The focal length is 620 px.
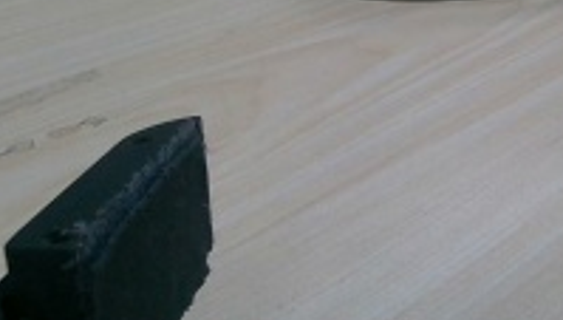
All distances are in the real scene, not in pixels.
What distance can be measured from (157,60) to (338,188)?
0.318 feet

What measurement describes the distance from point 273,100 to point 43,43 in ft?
0.325

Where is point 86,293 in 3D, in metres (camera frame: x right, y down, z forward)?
(-0.020, 0.014, 0.071)

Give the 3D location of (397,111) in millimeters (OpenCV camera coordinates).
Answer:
(44, -18, 228)

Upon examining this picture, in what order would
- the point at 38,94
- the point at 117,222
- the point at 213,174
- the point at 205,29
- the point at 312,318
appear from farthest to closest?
the point at 205,29
the point at 38,94
the point at 213,174
the point at 312,318
the point at 117,222

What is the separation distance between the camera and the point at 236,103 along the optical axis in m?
0.236

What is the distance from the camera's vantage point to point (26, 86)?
9.74 inches

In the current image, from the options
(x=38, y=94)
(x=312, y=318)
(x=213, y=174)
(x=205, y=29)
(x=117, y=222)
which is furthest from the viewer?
(x=205, y=29)

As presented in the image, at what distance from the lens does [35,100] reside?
0.242 meters

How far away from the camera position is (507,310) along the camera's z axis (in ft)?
0.560

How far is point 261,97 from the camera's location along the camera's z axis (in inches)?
9.35

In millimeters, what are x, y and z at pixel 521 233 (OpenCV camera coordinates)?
(77, 24, 188)

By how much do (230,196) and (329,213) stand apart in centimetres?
3.3

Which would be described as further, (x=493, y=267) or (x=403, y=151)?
(x=403, y=151)

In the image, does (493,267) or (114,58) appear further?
(114,58)

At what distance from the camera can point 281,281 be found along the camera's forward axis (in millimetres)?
184

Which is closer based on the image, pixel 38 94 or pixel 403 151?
pixel 403 151

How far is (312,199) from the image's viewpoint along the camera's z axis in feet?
0.666

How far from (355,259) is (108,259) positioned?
4.77 inches

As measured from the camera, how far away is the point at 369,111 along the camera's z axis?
22.9 centimetres

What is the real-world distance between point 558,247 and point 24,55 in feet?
0.700

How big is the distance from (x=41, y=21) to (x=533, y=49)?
0.690ft

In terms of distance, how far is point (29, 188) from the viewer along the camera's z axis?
0.213 m
